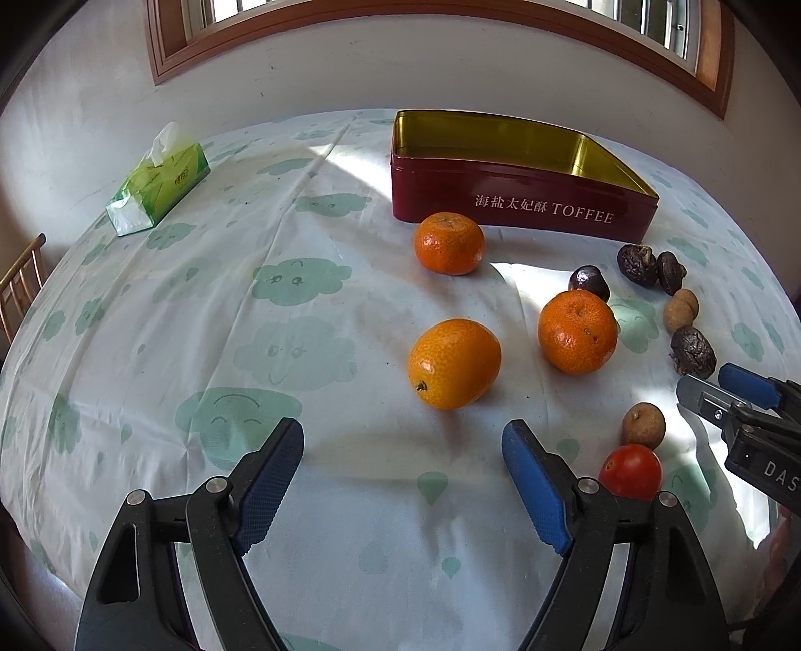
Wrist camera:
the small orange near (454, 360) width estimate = 0.040 meters
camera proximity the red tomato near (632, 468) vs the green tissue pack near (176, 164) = the red tomato
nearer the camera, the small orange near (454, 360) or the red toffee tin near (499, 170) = the small orange
